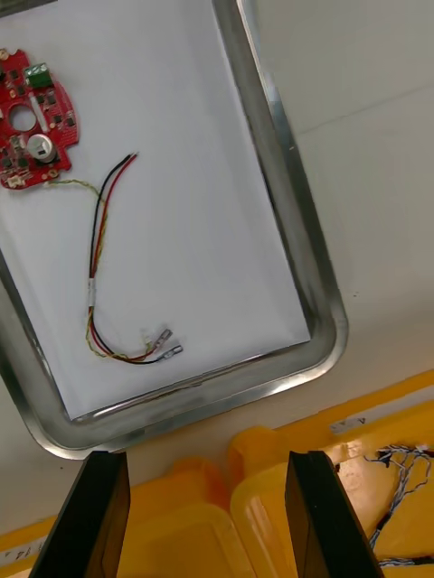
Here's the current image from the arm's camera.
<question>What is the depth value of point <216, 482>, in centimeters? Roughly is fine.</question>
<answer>About 30 cm.</answer>
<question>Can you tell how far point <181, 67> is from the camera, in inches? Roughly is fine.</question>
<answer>About 10 in.</answer>
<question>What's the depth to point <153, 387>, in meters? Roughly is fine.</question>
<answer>About 0.30 m.</answer>
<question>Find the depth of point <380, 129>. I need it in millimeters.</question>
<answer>About 278 mm.</answer>
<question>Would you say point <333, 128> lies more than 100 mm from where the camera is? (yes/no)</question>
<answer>Yes.</answer>
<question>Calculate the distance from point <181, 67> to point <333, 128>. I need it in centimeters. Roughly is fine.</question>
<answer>About 12 cm.</answer>
